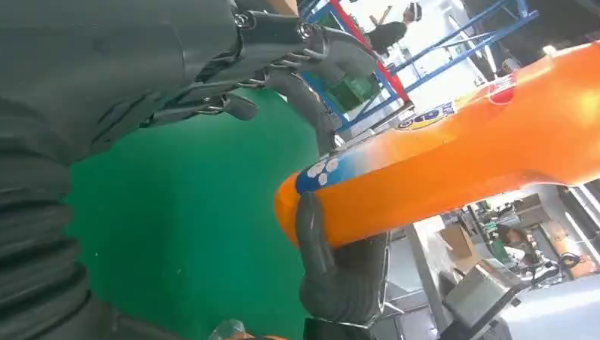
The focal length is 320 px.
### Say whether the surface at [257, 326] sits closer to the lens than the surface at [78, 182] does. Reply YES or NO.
NO

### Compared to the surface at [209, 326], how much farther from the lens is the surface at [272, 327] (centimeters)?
approximately 9.1 cm

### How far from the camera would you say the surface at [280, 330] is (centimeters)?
approximately 54.0 cm

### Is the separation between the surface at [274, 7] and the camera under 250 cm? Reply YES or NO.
YES

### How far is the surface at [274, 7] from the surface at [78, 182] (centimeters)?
approximately 87.8 cm

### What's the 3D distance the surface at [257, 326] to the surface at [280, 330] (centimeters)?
approximately 5.5 cm

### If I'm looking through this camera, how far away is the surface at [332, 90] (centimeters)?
approximately 358.9 cm

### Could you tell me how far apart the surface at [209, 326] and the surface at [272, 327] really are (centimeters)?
approximately 12.8 cm

